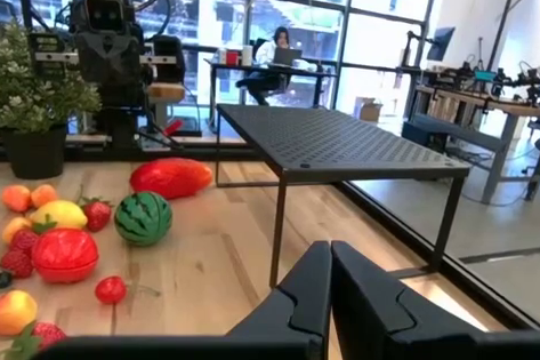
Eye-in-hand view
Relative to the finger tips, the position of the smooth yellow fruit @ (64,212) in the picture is higher.
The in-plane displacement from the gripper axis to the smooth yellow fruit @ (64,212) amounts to 27.1 centimeters to the left and 10.0 centimeters down.
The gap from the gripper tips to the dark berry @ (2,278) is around 36.4 centimeters.
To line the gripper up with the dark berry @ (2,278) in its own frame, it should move 28.2 centimeters to the left and 12.9 centimeters down.
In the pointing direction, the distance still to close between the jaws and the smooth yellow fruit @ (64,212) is 27.9 centimeters.
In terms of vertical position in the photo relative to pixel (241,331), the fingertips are further up.
